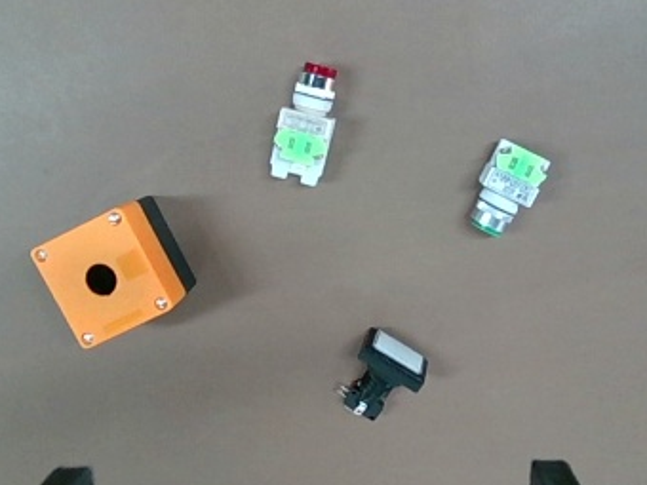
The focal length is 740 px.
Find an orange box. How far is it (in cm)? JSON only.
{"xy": [115, 271], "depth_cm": 48.8}
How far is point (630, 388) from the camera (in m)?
0.554
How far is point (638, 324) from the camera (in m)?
0.545
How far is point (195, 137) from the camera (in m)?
0.537
